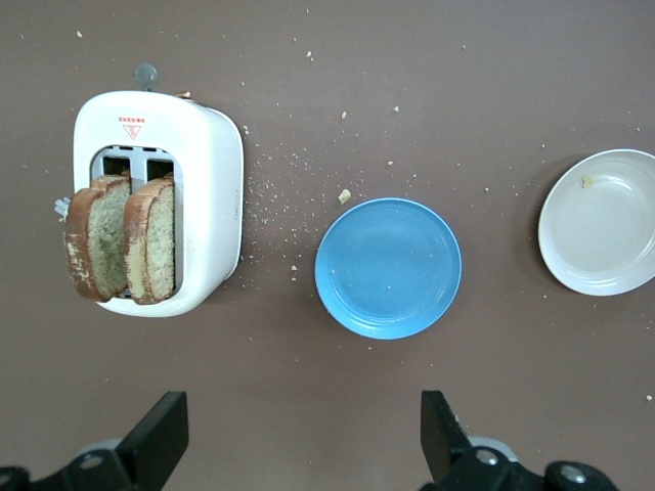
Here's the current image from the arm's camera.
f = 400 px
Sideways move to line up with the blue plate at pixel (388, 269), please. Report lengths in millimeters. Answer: Just about 90 mm to the right.
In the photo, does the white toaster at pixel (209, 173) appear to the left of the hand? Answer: yes
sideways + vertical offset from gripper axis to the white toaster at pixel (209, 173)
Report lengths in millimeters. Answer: The gripper should go 109 mm to the left and 117 mm up.
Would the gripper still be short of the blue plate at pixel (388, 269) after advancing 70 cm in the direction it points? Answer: no
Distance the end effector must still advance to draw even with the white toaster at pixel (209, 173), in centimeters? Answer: Close to 23.3 cm.
